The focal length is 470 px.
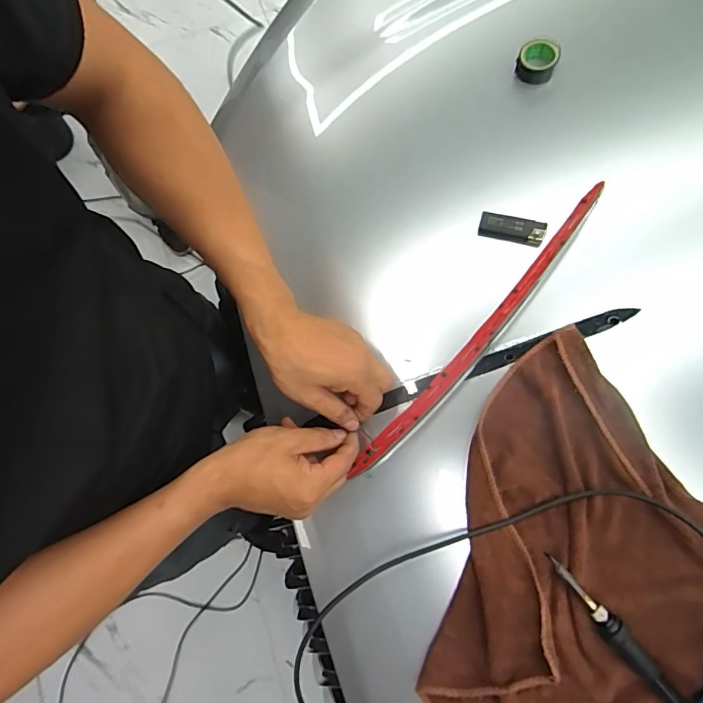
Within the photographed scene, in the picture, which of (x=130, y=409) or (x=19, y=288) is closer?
(x=19, y=288)

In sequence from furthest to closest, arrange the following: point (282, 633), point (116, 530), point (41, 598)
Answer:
point (282, 633), point (116, 530), point (41, 598)

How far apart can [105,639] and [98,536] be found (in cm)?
125.9

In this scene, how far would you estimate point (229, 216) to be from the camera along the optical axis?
0.385 metres

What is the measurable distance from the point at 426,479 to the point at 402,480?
47 mm

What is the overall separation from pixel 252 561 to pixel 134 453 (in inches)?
44.21

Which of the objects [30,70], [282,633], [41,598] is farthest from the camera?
[282,633]

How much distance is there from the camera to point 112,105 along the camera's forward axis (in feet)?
1.089

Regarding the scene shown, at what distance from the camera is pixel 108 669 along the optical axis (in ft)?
4.262

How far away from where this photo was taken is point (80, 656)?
4.290ft

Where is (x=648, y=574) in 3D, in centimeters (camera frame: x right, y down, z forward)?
(25.3, 18.9, 40.6)

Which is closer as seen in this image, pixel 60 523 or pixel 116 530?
pixel 60 523

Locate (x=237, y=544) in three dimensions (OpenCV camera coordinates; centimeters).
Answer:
(-31.8, 53.8, 132.2)

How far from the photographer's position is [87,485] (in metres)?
0.321

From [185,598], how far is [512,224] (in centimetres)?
131.2

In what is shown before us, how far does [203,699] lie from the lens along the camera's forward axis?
1271mm

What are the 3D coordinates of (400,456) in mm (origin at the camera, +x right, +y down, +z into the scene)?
(99, 212, 949)

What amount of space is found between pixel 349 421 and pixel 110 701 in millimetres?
1356

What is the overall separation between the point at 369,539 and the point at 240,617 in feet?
2.241

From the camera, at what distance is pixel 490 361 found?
47.9cm

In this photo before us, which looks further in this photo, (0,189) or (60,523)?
(60,523)

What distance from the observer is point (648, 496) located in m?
0.414

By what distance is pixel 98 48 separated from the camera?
0.310 meters
